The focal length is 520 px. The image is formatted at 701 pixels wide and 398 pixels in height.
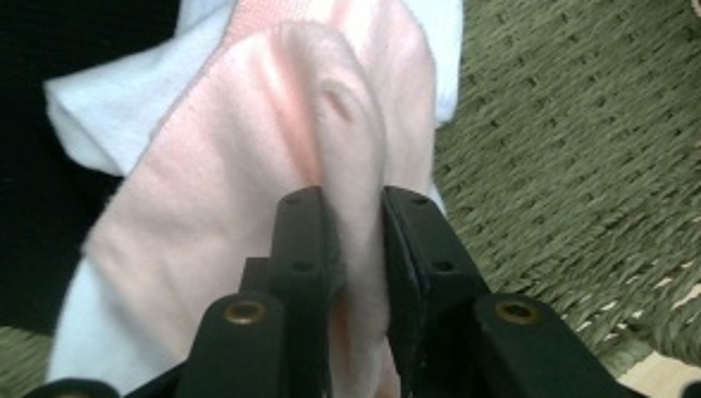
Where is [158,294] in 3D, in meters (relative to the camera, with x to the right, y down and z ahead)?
(-0.049, 0.024, 0.129)

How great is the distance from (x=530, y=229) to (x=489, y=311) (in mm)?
154

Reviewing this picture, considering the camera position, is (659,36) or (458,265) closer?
(458,265)

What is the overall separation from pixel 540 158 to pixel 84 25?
0.178 metres

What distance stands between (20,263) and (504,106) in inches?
7.21

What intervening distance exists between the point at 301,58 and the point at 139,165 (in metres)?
0.048

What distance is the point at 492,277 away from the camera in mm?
212

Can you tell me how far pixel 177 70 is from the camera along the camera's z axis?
0.144m

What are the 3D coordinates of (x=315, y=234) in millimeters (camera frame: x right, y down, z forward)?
(-6, 6, 88)

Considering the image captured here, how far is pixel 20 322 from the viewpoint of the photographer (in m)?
0.154

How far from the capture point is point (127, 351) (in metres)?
0.132

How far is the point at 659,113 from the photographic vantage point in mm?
239

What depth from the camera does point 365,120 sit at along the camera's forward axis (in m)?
0.103

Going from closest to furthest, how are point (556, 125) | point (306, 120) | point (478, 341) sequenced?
point (478, 341)
point (306, 120)
point (556, 125)

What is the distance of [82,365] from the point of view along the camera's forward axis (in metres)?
0.130

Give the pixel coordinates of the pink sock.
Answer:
(275, 187)

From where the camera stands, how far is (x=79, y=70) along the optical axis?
155 millimetres

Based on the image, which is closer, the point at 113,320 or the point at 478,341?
the point at 478,341
